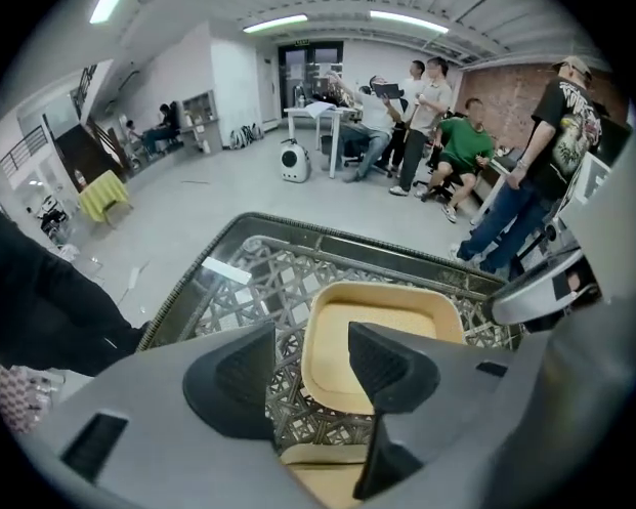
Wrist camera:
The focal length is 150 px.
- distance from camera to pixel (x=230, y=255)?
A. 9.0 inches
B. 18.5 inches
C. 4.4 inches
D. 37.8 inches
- A
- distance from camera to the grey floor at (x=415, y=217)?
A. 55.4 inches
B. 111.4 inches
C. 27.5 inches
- A
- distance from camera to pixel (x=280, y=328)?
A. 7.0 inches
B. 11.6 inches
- A
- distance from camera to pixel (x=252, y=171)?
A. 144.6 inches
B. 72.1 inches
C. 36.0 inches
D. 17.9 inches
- B
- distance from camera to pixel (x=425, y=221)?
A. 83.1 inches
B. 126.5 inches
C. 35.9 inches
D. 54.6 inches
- D
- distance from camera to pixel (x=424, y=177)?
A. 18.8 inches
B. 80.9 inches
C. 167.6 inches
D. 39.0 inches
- B
